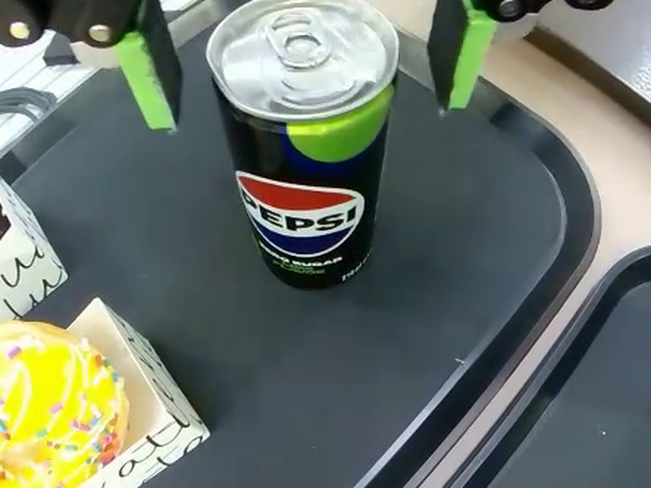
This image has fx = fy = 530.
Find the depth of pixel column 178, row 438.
Around 183 millimeters
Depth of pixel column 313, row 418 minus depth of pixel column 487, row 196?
Around -41 millimeters
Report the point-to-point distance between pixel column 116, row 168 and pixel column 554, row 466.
Around 251 millimeters
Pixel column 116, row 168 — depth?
Around 262 millimeters
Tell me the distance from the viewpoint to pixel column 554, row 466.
Around 190 millimeters
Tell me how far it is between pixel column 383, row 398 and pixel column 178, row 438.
Around 82 millimeters
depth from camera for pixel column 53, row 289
Around 232 millimeters
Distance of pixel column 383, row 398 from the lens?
Around 207 millimeters
